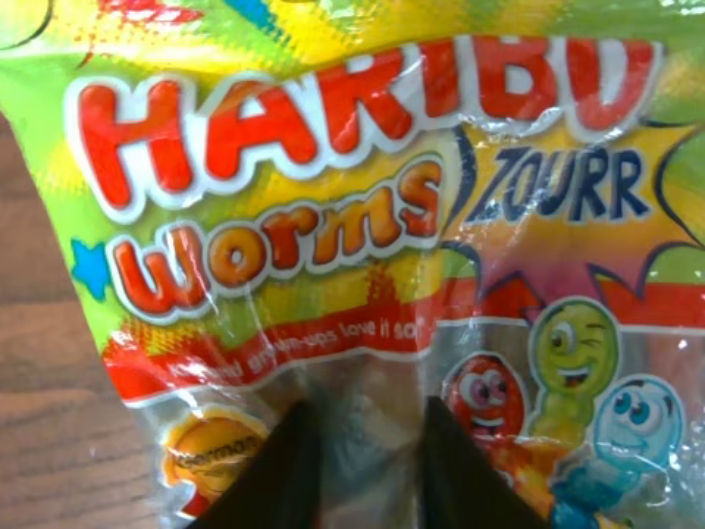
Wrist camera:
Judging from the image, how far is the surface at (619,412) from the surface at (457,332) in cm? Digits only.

3.5

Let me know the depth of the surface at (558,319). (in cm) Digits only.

9.1

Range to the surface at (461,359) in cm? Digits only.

9.1

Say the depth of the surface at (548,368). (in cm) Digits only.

9.1

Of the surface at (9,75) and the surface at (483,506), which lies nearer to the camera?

surface at (483,506)

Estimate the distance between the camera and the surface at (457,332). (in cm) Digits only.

9.1

